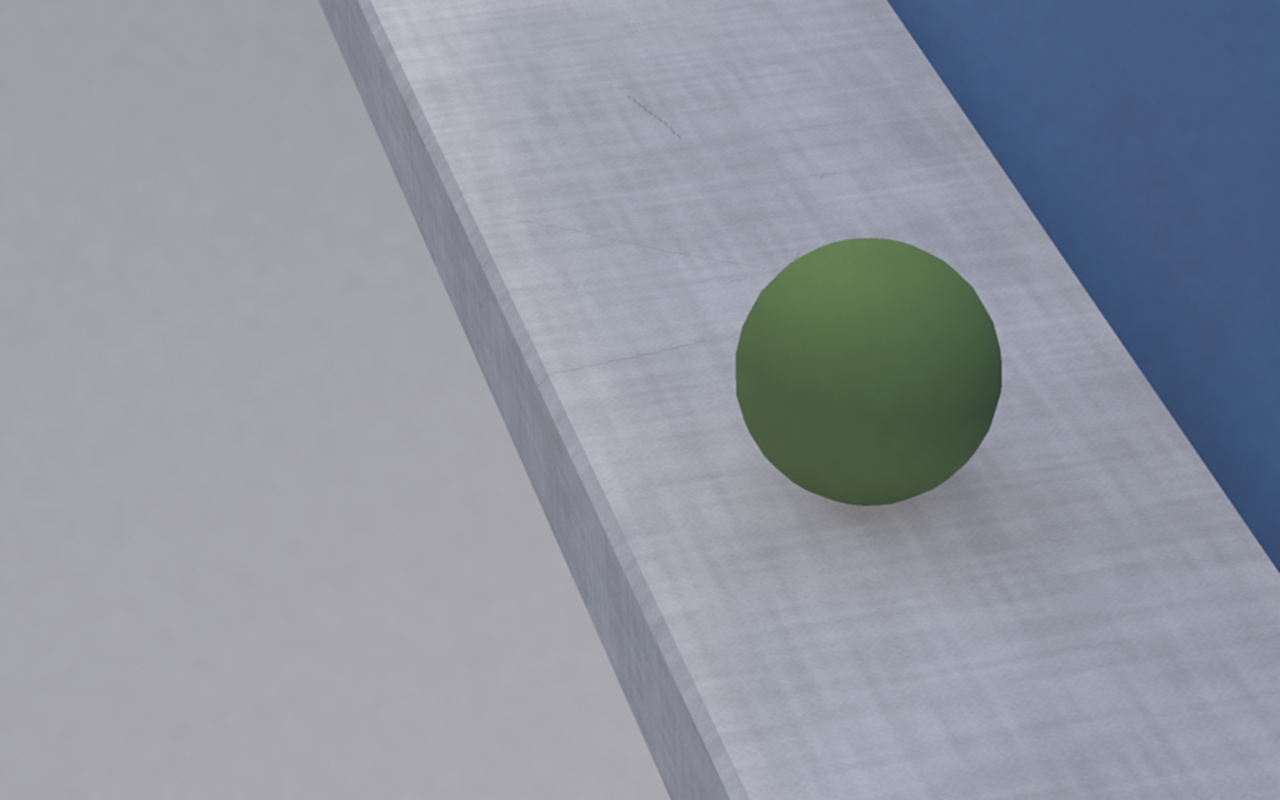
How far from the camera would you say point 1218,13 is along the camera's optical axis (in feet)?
1.812

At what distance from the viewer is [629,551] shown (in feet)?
1.874

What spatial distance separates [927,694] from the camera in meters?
0.532

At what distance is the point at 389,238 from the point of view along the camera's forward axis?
278.3 centimetres

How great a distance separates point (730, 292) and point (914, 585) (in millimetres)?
104

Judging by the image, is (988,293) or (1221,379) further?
(988,293)

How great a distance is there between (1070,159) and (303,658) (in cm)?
166.4

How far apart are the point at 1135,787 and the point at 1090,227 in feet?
0.498

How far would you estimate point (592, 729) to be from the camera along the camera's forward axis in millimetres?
2186

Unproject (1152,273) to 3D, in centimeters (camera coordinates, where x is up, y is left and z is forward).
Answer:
(2.1, -8.6, 60.3)

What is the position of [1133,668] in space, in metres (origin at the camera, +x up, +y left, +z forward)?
(-0.040, -0.074, 0.536)

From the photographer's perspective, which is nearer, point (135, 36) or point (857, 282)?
point (857, 282)

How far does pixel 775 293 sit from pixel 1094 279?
92 mm

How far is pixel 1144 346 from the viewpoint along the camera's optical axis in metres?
0.612

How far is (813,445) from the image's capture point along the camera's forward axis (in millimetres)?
560

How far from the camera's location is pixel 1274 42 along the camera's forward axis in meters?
0.529

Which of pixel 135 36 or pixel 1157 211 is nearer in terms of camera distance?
pixel 1157 211
